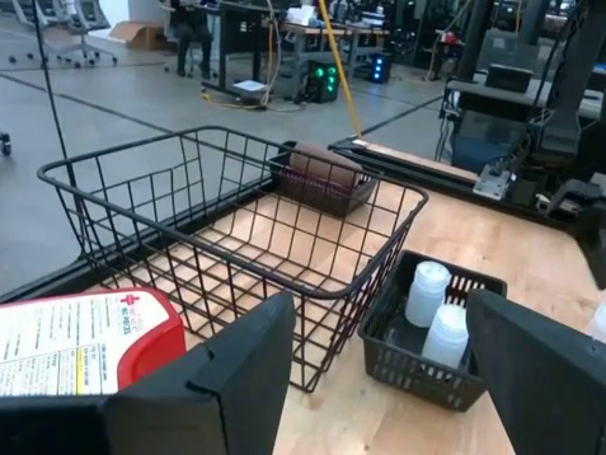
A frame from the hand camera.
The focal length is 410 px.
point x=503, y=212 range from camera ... 69.3 centimeters
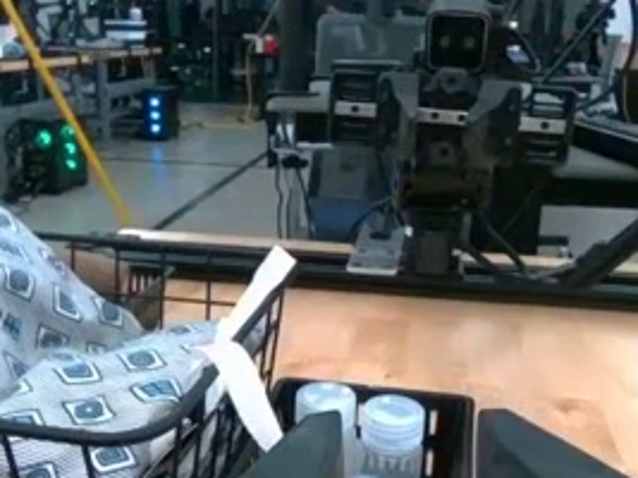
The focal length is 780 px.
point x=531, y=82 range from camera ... 58.4 centimeters
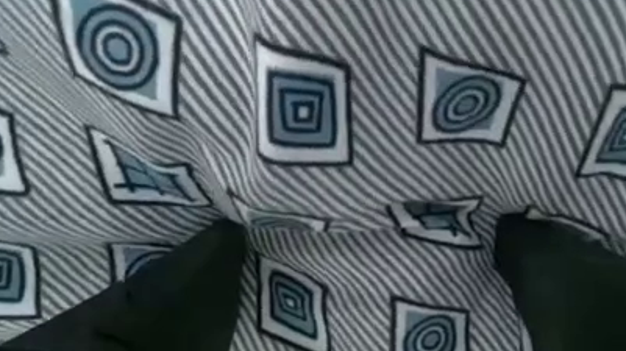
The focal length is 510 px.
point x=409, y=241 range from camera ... 10.0 centimeters
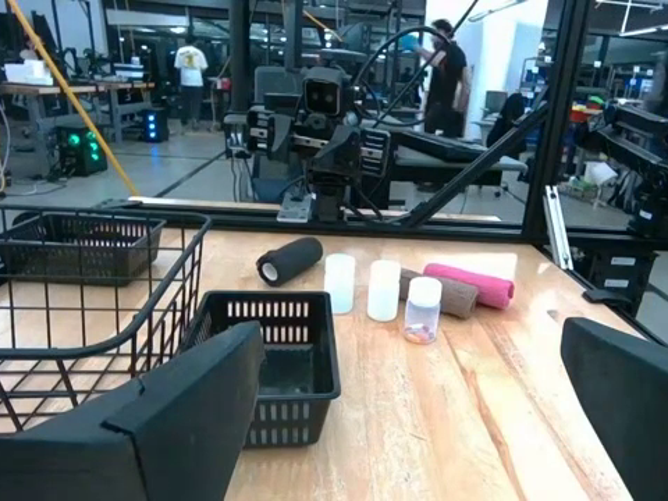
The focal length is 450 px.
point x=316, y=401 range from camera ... 28.9 centimeters
